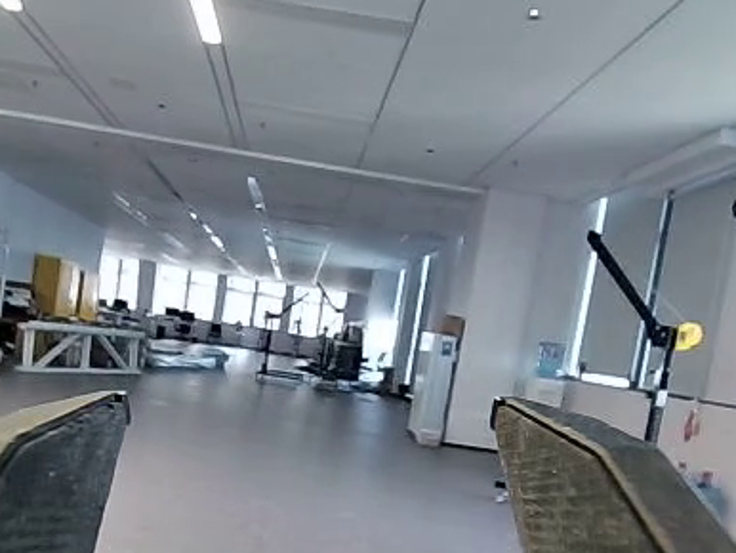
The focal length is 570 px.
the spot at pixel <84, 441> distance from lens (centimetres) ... 8.0
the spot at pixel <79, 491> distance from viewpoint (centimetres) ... 7.8
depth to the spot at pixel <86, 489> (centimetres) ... 8.1
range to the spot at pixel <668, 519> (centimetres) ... 6.1
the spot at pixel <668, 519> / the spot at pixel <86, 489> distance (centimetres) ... 7.7
